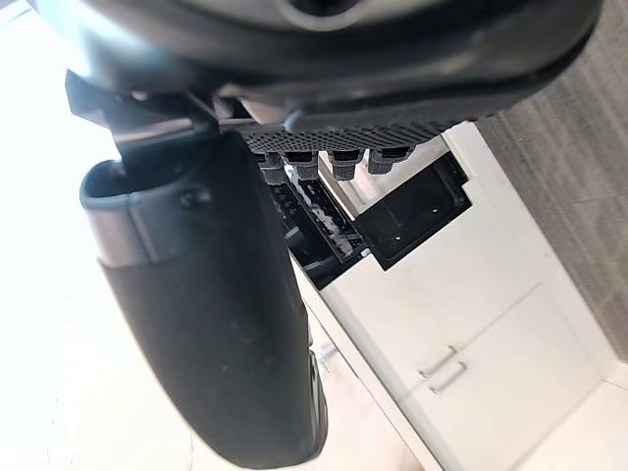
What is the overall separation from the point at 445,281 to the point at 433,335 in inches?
7.01

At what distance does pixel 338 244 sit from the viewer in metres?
0.937

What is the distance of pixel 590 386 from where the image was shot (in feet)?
3.348

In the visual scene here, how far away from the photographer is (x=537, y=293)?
102.0 centimetres

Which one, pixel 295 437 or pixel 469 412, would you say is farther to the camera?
pixel 469 412

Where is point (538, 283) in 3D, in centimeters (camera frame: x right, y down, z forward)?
(75.2, 14.3, 102.5)

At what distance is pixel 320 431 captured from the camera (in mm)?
91

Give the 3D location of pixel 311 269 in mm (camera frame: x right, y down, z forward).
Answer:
(-22, 87, 915)

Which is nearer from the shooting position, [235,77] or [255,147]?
[235,77]

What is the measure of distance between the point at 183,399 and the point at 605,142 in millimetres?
1055

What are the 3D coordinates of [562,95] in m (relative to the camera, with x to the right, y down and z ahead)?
(0.630, -0.376, 0.764)

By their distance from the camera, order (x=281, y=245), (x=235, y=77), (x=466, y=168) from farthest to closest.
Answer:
(x=466, y=168) > (x=281, y=245) > (x=235, y=77)

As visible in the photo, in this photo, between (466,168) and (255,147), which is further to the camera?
(466,168)

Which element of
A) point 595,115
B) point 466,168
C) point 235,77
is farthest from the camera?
point 466,168

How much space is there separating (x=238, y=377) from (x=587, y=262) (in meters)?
1.306

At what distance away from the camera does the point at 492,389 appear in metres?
0.964

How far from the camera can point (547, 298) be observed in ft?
3.362

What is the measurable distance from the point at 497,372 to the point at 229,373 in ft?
3.803

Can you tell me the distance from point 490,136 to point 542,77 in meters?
1.181

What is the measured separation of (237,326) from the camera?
0.190ft

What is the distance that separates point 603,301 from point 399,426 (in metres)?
0.834

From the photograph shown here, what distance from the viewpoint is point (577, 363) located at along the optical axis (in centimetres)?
102.0

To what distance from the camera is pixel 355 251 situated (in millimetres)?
944
